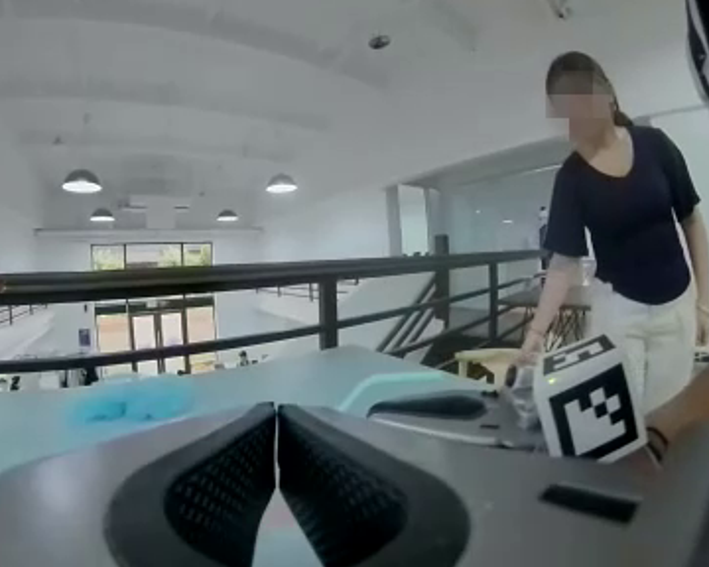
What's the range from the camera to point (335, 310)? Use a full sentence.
Point (335, 310) appears at a camera distance of 113.1 centimetres.
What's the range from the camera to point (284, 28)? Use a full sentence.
Point (284, 28) appears at a camera distance of 281.4 centimetres.
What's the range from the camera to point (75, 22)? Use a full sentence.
Point (75, 22) appears at a camera distance of 156.5 centimetres.
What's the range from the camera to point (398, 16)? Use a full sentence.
Point (398, 16) appears at a camera distance of 290.7 centimetres.
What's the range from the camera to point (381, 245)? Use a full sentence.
Point (381, 245) appears at a camera distance of 570.4 centimetres.
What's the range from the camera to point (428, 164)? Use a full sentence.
Point (428, 164) appears at a camera distance of 473.8 centimetres.
